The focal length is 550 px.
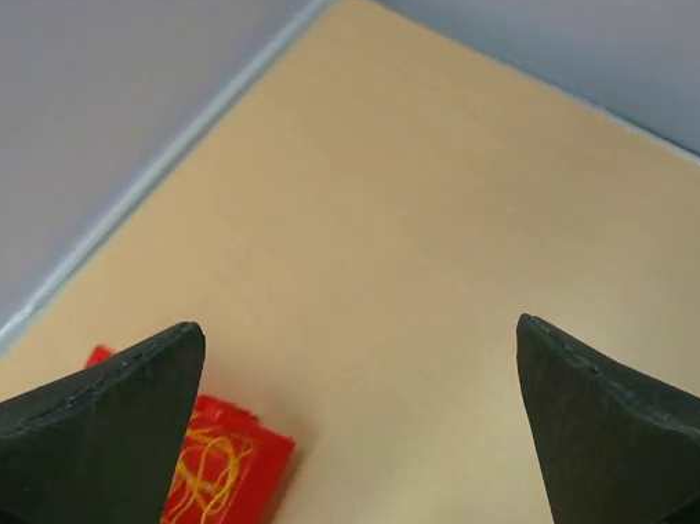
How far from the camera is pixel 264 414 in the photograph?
1.529ft

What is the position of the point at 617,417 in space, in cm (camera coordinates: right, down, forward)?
(4.3, 2.5, 8.5)

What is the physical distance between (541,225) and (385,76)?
0.233 metres

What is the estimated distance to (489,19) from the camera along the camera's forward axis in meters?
0.524

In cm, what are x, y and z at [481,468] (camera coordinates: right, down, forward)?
(9.5, 14.9, 38.8)

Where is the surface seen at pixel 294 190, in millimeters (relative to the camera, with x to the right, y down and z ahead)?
(-54, -70, 545)

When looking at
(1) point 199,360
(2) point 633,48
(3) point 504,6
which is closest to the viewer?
(1) point 199,360

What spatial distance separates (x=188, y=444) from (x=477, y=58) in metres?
0.439

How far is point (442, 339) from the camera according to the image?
435 millimetres

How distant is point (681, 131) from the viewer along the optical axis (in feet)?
1.448

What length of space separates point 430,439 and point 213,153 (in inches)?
15.02

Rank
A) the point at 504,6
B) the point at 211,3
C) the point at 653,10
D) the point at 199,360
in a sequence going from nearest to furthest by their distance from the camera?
the point at 199,360 → the point at 653,10 → the point at 504,6 → the point at 211,3

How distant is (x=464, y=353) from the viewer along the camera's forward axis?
424mm

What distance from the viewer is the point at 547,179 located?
453mm

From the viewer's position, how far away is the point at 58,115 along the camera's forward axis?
0.530 metres

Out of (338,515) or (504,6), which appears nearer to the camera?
(338,515)

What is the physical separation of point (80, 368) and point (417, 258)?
0.357m

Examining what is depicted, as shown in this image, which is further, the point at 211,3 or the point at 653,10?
the point at 211,3

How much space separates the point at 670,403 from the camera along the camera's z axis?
83mm

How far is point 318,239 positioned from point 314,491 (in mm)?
219

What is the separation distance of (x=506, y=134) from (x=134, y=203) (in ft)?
1.347

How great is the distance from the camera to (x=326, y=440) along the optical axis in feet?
1.437

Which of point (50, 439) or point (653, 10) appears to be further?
point (653, 10)
